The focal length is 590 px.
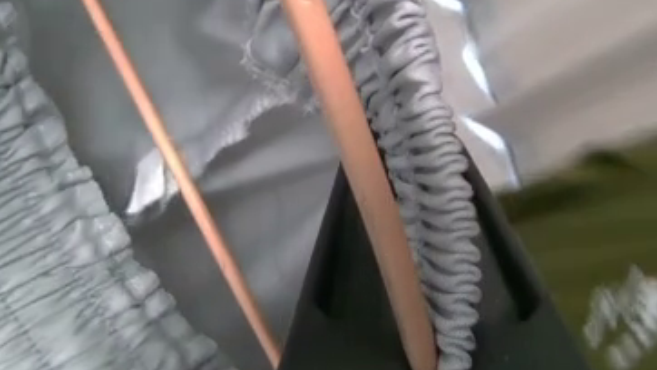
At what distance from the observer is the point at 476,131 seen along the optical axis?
60.22 inches

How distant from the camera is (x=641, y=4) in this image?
116.4 cm

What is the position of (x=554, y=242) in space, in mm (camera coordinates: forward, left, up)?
(639, -251, -63)

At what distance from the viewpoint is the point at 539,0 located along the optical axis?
1.391 m

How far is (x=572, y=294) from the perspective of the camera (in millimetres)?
554

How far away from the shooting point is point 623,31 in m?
1.192

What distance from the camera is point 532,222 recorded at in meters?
0.689

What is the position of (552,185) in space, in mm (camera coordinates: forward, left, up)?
(703, -275, -1)

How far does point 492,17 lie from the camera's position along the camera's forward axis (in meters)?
1.531

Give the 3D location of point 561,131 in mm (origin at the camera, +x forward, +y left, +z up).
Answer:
(1388, -568, 131)

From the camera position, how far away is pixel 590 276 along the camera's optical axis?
1.822 feet

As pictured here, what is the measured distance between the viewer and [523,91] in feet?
4.595
